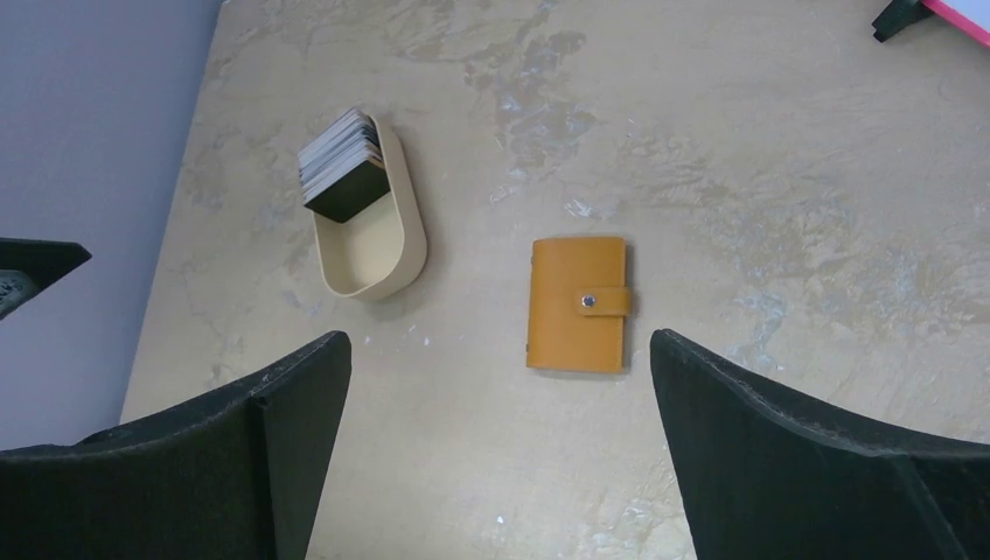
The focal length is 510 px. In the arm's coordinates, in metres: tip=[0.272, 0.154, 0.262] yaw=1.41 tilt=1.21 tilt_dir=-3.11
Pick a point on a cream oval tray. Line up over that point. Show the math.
Cream oval tray: pixel (373, 247)
Going straight down, the gripper lands at: (664, 392)
Offset right in the image ≈ -0.275 m
Offset up in the image ≈ 0.155 m
Image right, in the arm's axes = (cos(yaw), sin(yaw)) = (cos(1.41), sin(1.41)) = (0.160, 0.987)
Image up, in the arm's axes = (-sin(yaw), cos(yaw)) = (-0.987, 0.160)
Move = offset right × image right + offset up × image up = -0.275 × (0.160, 0.987) + 0.155 × (-0.987, 0.160) = (-0.197, -0.247) m
Target = tip + move = (0.272, 0.154) + (-0.197, -0.247) = (0.075, -0.093) m
Length of the move = √((-0.197)² + (-0.247)²) = 0.316 m
Lined up before the move (within 0.02 m)? 0.316 ≥ 0.02, so no
